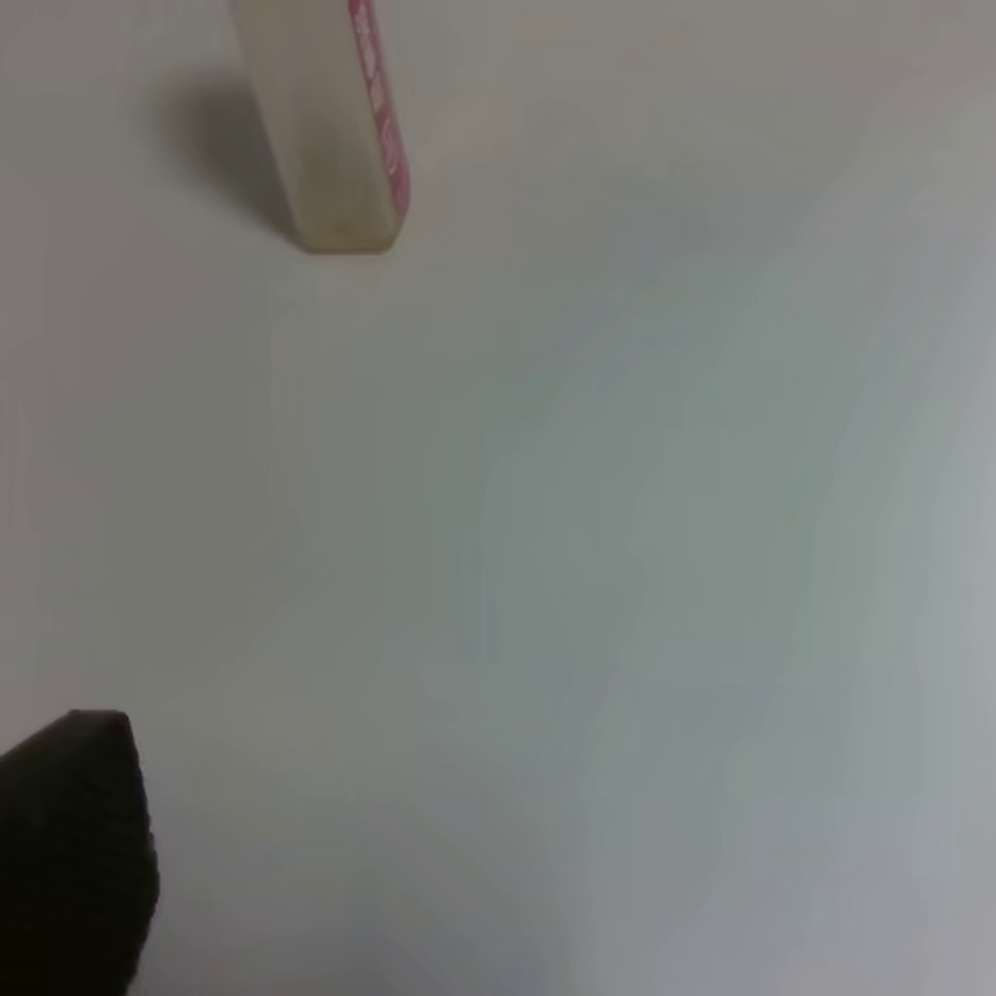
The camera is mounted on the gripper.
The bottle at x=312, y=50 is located 376 millimeters from the end effector's fingertips.
